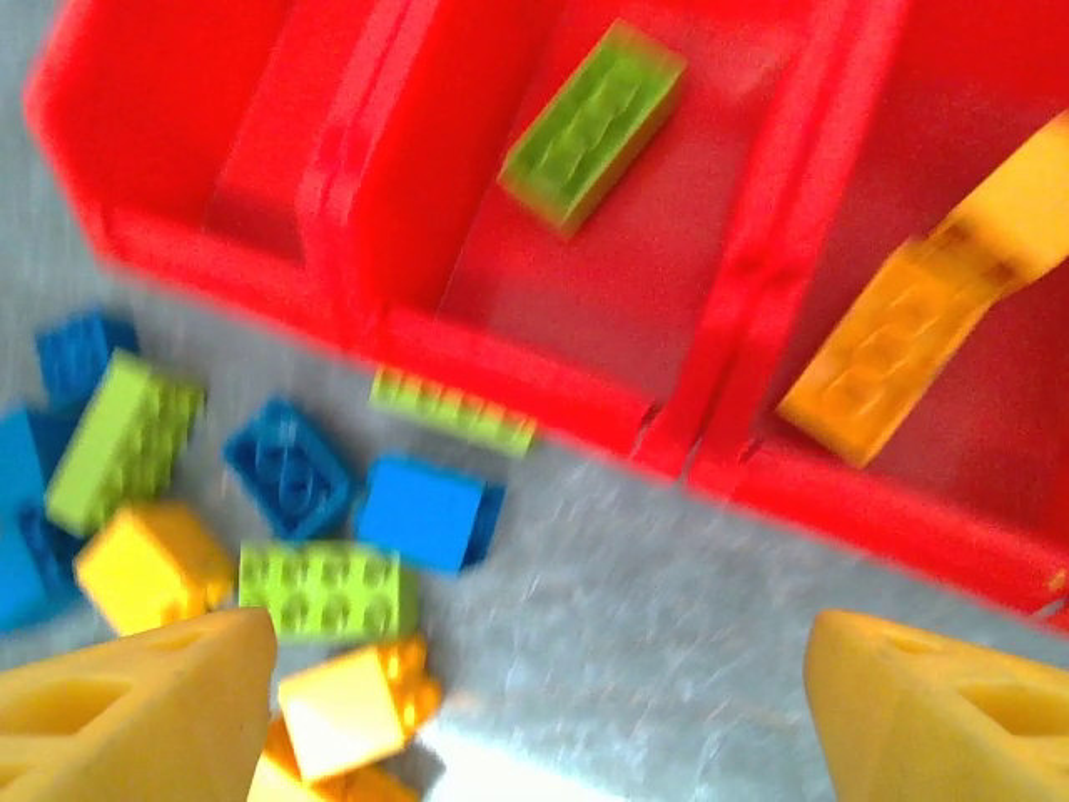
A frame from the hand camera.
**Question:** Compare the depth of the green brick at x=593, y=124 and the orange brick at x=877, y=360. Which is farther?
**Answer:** The green brick.

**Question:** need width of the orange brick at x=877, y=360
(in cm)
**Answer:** About 3.2 cm.

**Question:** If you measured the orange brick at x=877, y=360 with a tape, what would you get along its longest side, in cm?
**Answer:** About 7.6 cm.

